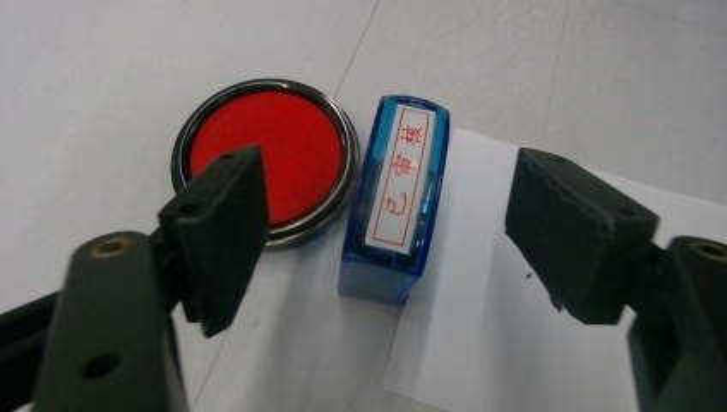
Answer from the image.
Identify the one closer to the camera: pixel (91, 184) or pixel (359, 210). Pixel (359, 210) is nearer.
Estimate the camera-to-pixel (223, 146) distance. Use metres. Depth: 0.140 metres.
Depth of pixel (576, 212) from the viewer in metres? I'd estimate 0.078 metres.
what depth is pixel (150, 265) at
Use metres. 0.066 metres.
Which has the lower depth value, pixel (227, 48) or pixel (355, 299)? The closer one is pixel (355, 299).
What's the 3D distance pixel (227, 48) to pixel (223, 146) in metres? It comes to 0.063 metres.
